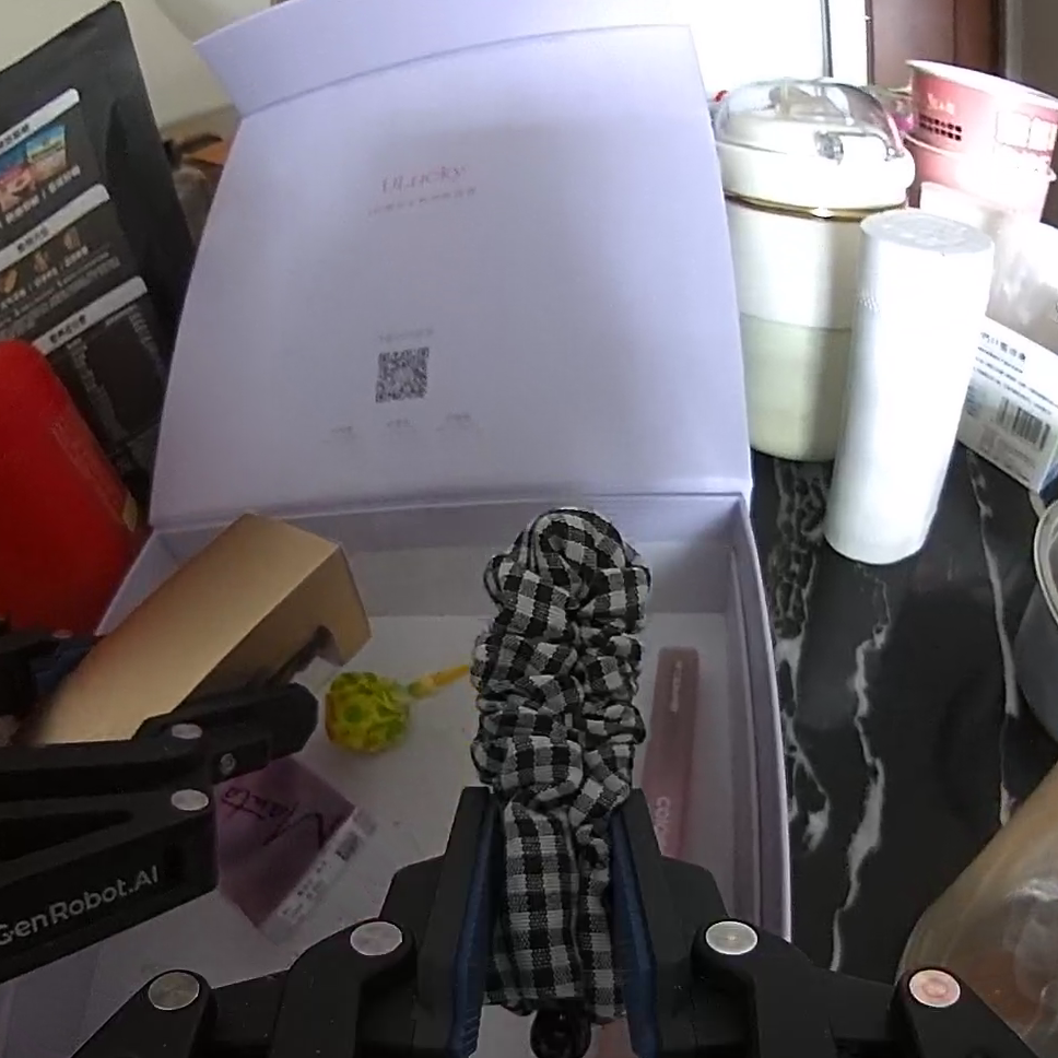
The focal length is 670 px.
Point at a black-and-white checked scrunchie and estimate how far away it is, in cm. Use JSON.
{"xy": [555, 660], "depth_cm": 11.7}
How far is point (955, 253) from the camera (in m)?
0.15
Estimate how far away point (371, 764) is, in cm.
21.8
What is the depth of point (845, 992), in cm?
6.9
